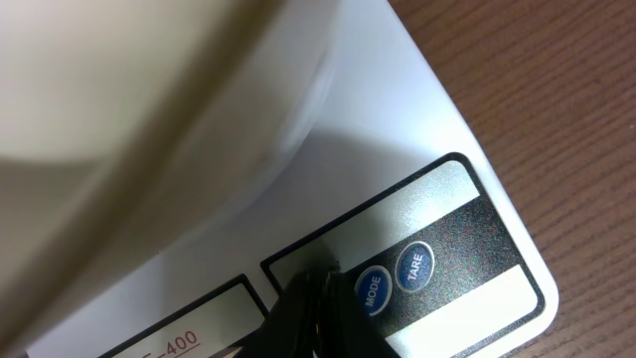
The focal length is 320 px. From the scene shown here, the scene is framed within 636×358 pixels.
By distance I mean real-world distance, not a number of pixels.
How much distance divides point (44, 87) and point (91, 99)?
0.64 inches

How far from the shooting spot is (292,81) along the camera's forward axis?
9.3 centimetres

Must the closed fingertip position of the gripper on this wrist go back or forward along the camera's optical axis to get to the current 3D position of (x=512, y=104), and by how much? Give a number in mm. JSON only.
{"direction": "forward", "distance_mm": 18}

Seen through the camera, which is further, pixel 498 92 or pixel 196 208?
pixel 498 92

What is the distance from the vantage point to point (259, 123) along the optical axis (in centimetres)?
9.3

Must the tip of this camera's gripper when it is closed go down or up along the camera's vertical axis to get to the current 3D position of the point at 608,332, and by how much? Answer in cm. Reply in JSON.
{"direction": "down", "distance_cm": 1.7}

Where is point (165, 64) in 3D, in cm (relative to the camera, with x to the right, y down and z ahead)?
(-4.9, -3.6, 10.0)

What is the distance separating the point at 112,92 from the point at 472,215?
116 millimetres

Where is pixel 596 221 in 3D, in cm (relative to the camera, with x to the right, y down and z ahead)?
(9.4, 1.4, 10.9)

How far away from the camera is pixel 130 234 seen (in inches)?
3.73

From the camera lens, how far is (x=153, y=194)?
95 mm

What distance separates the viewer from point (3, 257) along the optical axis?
3.86 inches

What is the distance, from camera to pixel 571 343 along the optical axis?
10.7 centimetres

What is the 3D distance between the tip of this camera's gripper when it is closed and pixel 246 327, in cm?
2.4

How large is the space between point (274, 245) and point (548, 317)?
8.4cm

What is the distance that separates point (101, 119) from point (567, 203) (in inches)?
6.15

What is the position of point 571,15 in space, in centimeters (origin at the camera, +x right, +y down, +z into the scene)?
(8.9, -5.8, 11.4)

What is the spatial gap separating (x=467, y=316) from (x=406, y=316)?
0.71 inches

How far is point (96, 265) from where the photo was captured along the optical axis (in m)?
0.095

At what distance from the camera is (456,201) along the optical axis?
0.094 meters

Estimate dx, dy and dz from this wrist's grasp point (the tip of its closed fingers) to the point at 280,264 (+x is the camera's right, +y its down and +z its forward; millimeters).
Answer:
(-11, -9, 1)

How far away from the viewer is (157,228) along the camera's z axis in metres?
0.095
